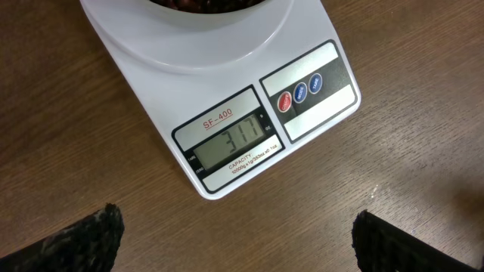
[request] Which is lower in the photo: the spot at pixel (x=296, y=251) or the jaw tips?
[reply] the spot at pixel (x=296, y=251)
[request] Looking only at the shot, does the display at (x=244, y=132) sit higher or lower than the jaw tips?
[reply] higher
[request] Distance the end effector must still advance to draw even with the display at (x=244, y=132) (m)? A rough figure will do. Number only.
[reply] 0.09
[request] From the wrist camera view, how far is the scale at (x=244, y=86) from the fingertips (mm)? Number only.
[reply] 107
